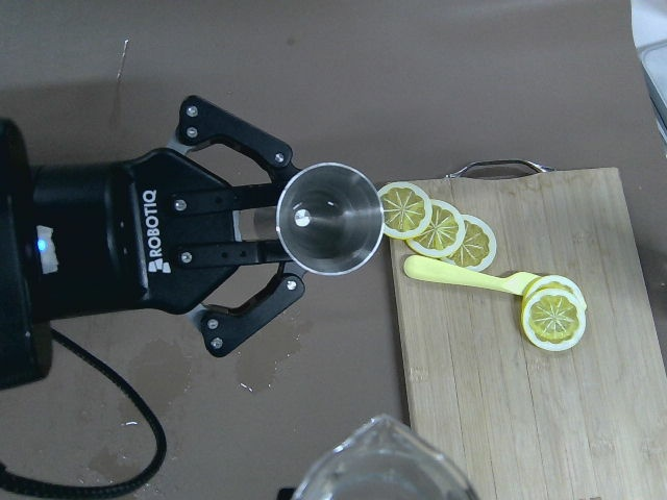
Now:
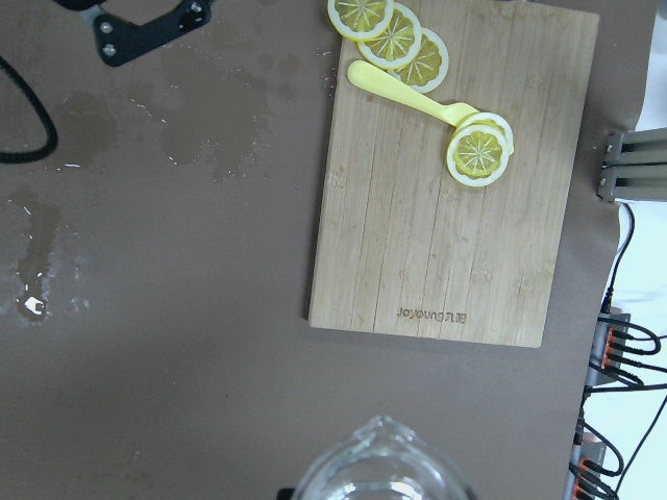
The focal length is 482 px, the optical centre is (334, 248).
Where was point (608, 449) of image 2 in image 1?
out of view
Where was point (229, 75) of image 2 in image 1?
hidden
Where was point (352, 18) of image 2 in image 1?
[396, 221]
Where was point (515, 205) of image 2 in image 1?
[608, 360]
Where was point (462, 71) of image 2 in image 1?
[510, 243]
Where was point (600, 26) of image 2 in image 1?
[621, 176]
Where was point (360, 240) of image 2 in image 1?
[459, 434]
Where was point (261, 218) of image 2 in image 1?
[348, 432]
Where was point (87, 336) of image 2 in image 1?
out of view
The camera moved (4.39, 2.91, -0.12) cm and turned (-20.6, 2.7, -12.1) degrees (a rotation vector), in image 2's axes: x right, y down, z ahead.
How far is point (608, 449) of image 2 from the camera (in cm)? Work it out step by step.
Match in image 1: out of view, so can't triangulate
Depth by eye ≈ 62.5 cm
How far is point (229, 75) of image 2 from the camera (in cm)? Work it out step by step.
Match in image 1: hidden, so can't triangulate
Depth by eye ≈ 44.4 cm
